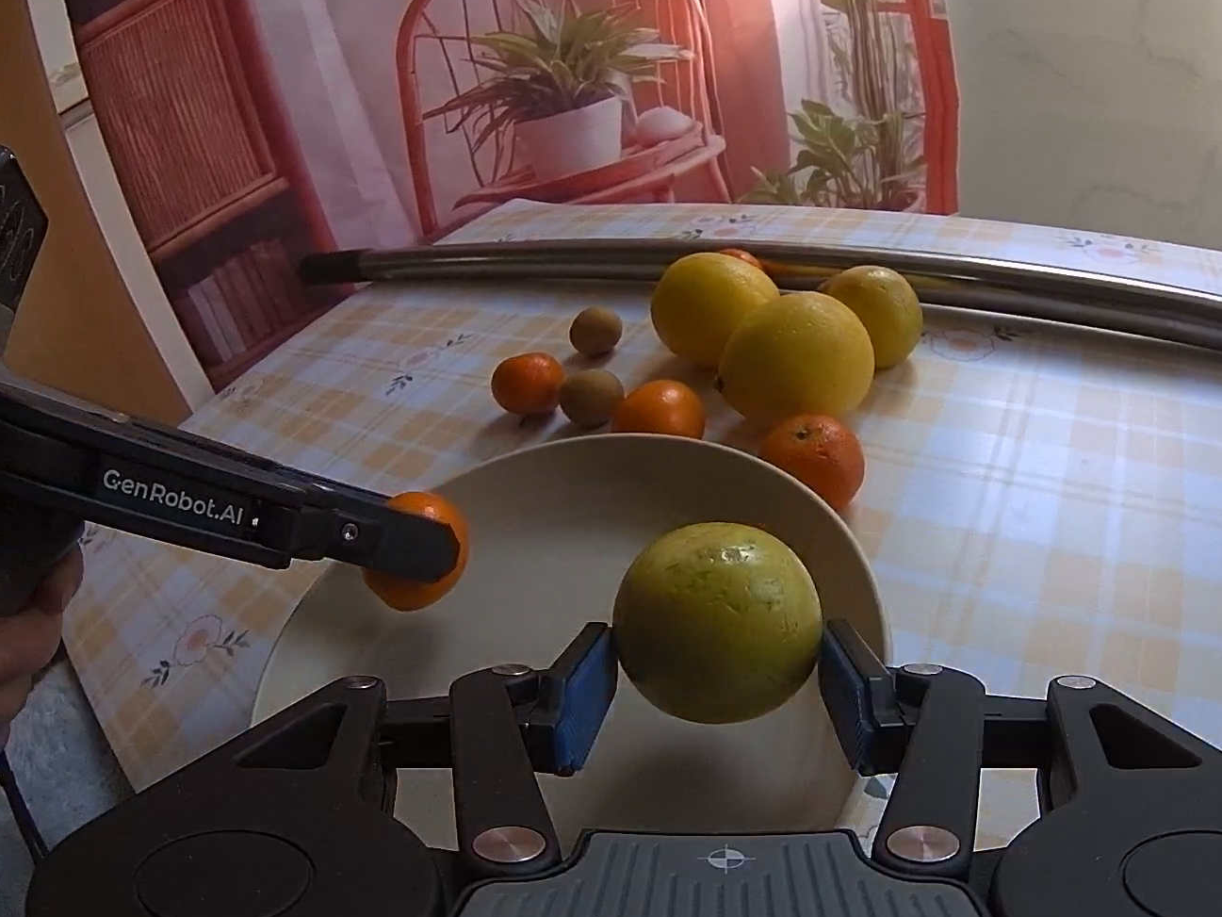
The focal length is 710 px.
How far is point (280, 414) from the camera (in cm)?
39.9
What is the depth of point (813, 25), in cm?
86.9
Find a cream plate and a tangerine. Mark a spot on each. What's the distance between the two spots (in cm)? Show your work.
Cream plate: pixel (559, 518), depth ≈ 25.9 cm
Tangerine: pixel (663, 407), depth ≈ 27.0 cm
Gap in the image plane ≈ 5.7 cm
Depth gap = 27.0 - 25.9 = 1.1 cm
Distance = √(gap in the image plane² + depth gap²) = √(5.7² + 1.1²) = 5.8 cm
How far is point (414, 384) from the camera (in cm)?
39.0
